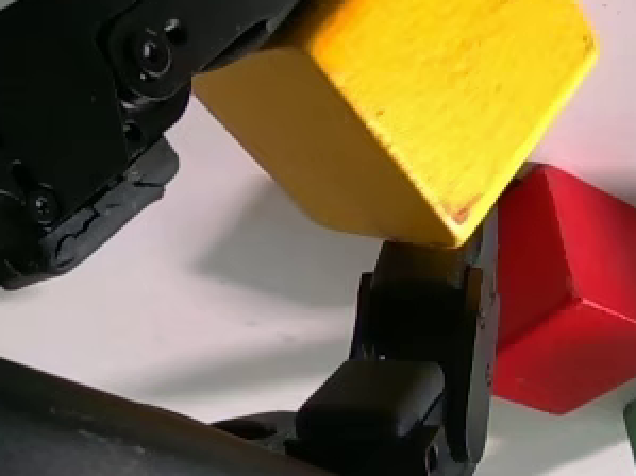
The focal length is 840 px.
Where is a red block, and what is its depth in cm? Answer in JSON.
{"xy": [579, 296], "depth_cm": 20.0}
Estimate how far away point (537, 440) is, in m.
0.356
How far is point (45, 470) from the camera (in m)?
0.064
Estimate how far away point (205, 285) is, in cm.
27.0
